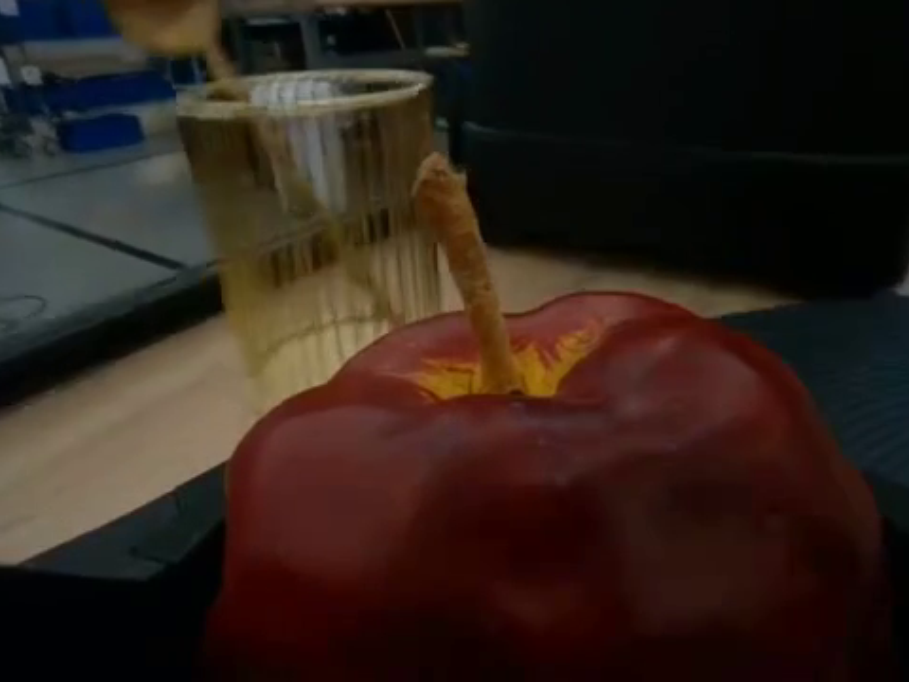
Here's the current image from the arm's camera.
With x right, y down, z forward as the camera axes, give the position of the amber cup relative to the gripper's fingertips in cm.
-6.1, -5.5, 7.3
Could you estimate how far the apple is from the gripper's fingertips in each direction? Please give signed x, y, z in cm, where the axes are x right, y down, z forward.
-0.4, -0.4, -5.1
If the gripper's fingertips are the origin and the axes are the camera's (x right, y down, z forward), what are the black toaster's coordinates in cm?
8.8, -11.2, 15.7
